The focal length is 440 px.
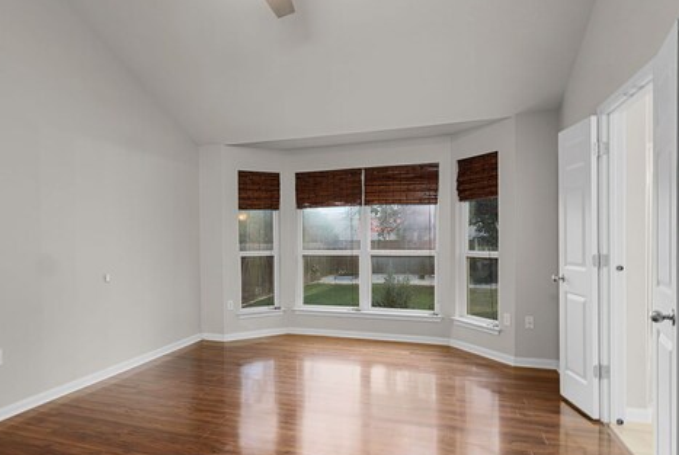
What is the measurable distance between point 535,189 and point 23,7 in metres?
4.46

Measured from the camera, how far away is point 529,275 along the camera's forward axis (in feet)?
14.0

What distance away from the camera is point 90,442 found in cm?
256

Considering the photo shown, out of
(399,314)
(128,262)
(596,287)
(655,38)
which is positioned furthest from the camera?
(399,314)

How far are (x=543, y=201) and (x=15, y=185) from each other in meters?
4.38

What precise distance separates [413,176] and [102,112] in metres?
3.30

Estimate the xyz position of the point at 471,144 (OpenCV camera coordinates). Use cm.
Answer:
(138, -86, 486)

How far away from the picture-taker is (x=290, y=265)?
559 centimetres

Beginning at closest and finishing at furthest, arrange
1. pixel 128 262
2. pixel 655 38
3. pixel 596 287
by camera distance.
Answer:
pixel 655 38 < pixel 596 287 < pixel 128 262

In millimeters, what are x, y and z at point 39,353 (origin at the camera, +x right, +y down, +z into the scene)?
(-2310, 974, 3168)

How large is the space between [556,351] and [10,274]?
4.58 m

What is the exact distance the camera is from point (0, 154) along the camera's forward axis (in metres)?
2.93

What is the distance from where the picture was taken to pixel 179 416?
2985 mm

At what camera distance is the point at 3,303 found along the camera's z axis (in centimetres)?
291

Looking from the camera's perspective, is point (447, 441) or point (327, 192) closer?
point (447, 441)

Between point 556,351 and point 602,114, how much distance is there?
2183 mm

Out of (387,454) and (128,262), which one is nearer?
(387,454)

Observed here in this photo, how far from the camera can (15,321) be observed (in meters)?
2.98

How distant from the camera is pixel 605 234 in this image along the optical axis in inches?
122

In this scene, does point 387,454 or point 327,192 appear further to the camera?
point 327,192

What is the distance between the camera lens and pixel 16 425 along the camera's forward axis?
9.09 feet

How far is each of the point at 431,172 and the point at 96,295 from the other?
3.70m

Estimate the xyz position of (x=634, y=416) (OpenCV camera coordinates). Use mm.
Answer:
(1964, 1274, 3074)
